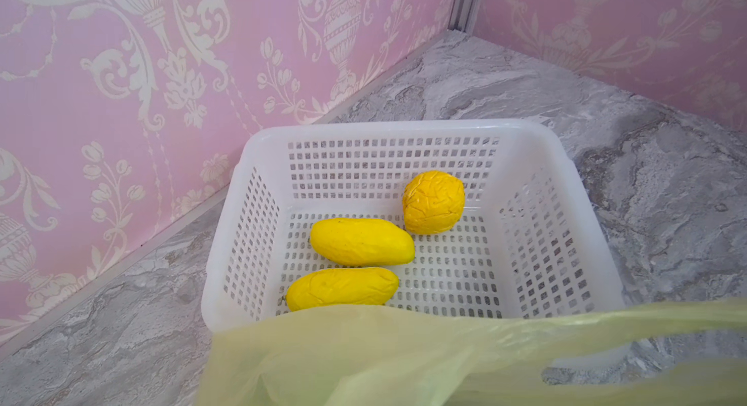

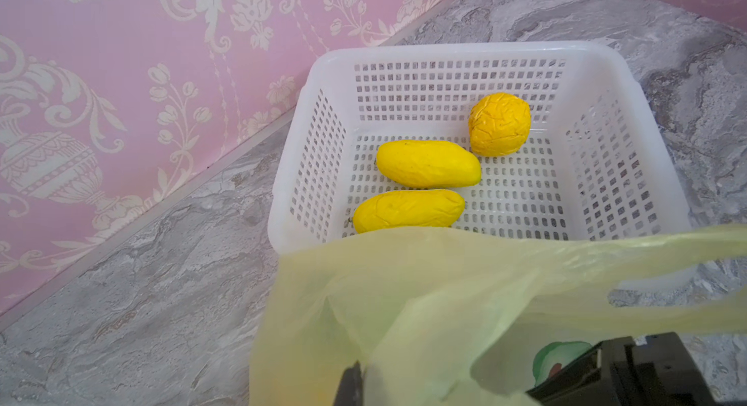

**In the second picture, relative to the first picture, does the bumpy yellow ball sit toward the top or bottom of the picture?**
top

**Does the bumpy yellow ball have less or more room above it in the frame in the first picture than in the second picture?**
more

